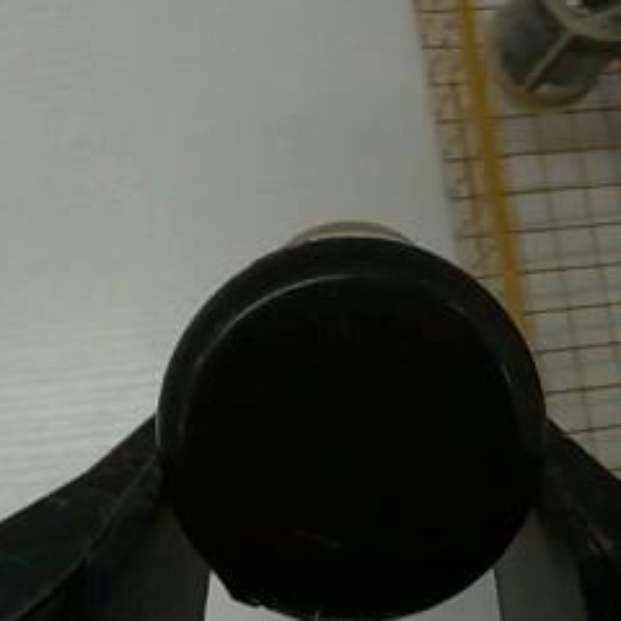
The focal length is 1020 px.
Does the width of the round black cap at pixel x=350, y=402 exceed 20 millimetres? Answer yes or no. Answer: yes
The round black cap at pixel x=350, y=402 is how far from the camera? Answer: approximately 112 millimetres
